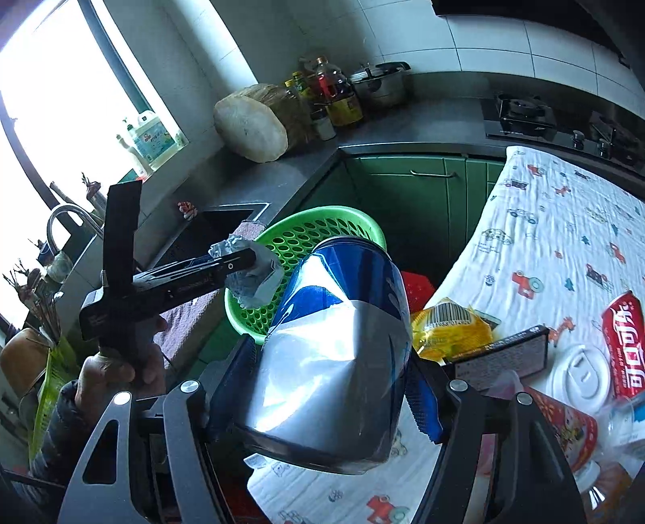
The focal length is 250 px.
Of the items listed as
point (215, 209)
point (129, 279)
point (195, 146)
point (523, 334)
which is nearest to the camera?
point (129, 279)

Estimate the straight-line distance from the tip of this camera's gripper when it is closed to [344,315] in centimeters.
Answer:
4.2

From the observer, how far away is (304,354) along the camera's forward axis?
8.9cm

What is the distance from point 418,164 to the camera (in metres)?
0.606

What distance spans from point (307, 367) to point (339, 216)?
372 mm

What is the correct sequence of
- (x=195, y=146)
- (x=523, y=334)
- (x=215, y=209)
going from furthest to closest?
(x=195, y=146)
(x=215, y=209)
(x=523, y=334)

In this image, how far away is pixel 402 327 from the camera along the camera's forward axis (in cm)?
9.9

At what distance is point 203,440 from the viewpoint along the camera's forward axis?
0.061 metres

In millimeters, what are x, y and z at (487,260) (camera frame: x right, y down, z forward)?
(210, -17, 263)

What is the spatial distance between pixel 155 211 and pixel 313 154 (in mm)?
592

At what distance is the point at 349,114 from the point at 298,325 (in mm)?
866

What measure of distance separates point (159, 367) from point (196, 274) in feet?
0.328

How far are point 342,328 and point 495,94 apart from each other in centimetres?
111.8

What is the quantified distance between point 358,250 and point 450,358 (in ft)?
0.445

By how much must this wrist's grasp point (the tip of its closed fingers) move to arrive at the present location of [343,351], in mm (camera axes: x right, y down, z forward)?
(7, -10, -45)

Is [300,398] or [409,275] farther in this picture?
[409,275]

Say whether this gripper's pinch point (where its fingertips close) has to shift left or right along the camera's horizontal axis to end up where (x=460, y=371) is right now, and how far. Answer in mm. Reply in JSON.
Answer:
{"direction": "right", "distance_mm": 115}

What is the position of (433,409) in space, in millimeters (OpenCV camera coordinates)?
(40, 48, 72)

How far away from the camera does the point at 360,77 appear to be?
0.698 m

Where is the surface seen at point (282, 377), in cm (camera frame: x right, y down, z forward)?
(-1.4, 3.8, 8.5)

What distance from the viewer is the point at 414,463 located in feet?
0.543

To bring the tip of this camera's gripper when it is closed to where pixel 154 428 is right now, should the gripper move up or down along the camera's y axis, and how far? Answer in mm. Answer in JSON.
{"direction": "down", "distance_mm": 19}

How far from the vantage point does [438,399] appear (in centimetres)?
7.2

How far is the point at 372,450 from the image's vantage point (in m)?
0.069

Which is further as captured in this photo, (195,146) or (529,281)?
(195,146)

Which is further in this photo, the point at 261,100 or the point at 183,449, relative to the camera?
the point at 261,100

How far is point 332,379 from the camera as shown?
78mm
